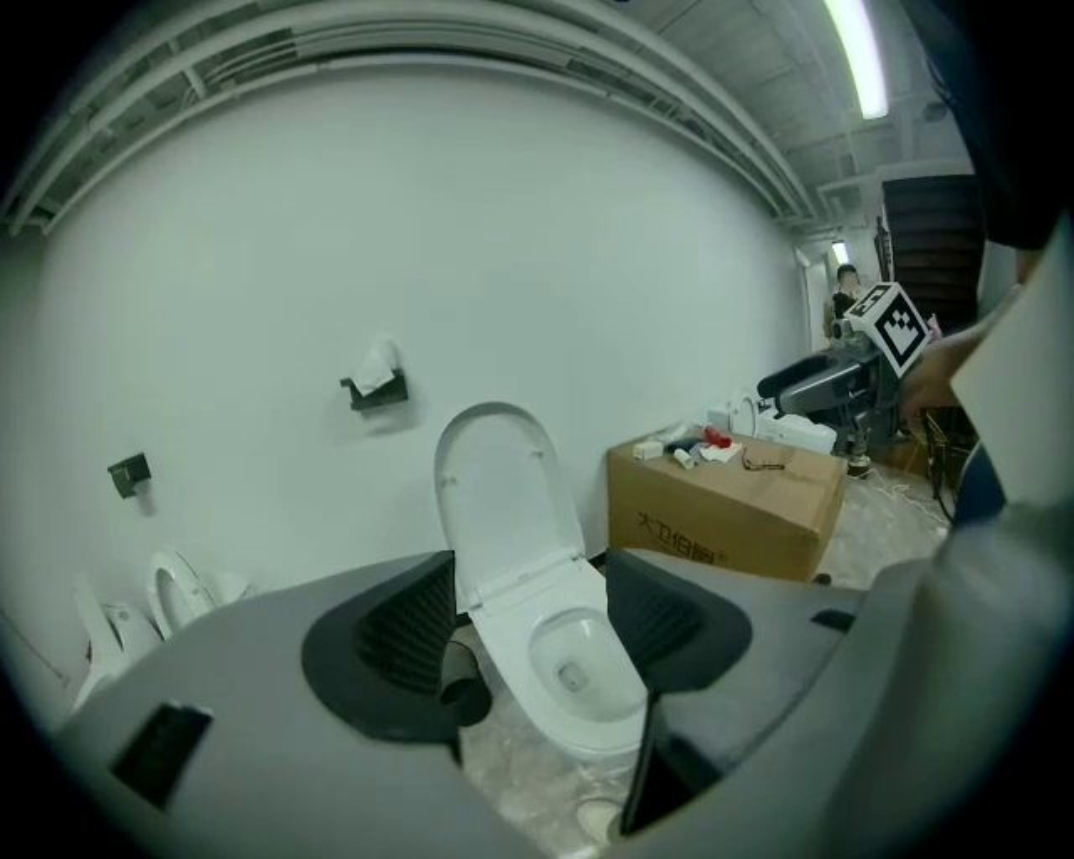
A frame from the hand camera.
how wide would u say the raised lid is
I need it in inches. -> approx. 14.5 inches
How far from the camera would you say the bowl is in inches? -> approx. 25.3 inches
